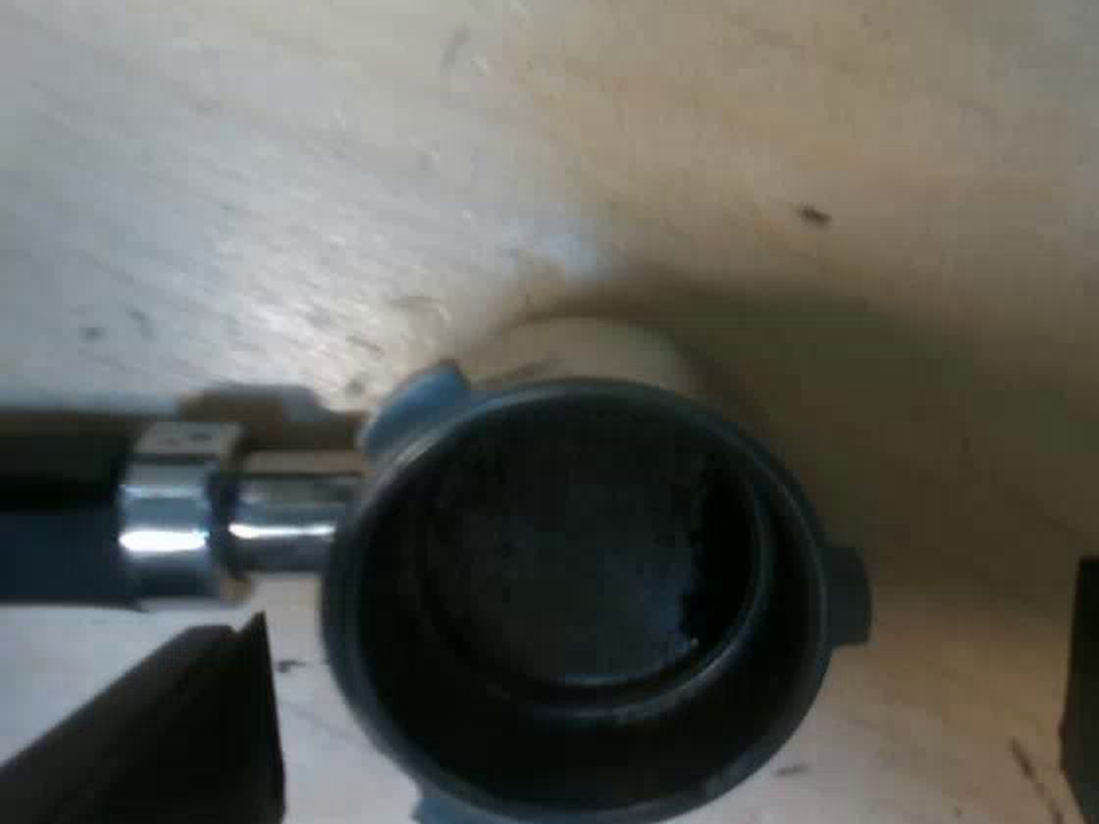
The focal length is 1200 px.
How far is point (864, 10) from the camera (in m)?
0.16
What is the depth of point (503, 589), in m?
0.18
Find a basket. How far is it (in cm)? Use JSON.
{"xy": [579, 597], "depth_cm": 17.6}
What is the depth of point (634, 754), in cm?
15.8
